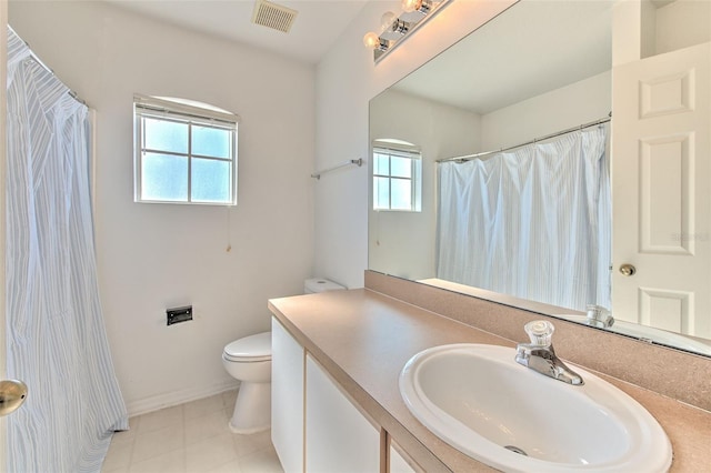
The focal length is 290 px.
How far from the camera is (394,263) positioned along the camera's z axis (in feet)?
4.90

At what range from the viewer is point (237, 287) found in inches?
82.6

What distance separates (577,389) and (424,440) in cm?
37

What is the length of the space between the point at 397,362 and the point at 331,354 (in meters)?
0.18

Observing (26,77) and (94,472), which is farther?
(94,472)

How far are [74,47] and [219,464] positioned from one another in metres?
2.36

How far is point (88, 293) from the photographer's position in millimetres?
1487

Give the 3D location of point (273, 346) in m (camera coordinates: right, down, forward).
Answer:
(-0.38, 0.51, 1.35)

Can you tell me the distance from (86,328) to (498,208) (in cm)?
202

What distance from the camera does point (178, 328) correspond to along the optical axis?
6.31ft

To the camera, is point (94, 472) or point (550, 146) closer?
point (550, 146)

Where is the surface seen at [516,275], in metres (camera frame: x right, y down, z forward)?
(0.54, 0.13, 0.99)

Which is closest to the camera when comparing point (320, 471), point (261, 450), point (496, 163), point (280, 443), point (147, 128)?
point (320, 471)

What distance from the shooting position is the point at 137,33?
1772mm

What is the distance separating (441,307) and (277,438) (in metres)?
0.96

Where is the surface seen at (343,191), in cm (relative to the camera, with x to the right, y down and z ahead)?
(-8, -30, 196)

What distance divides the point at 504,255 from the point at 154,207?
78.5 inches

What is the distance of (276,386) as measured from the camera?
132 centimetres

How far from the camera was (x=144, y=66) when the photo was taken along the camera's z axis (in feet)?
5.90

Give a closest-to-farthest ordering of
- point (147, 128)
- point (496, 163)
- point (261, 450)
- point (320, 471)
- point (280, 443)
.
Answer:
point (320, 471), point (496, 163), point (280, 443), point (261, 450), point (147, 128)

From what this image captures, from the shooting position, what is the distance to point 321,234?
2.26 meters

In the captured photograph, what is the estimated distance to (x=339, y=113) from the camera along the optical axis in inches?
79.0

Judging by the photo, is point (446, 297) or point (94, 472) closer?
point (446, 297)
